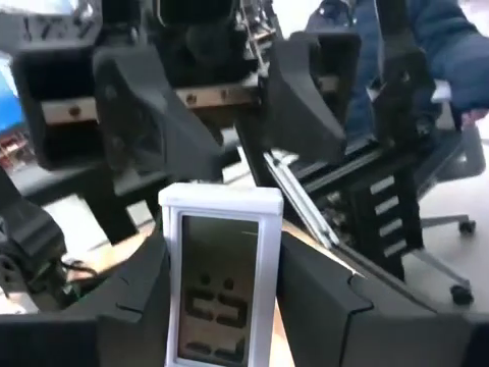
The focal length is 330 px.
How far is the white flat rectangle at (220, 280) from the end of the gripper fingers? It's 0.016 m.
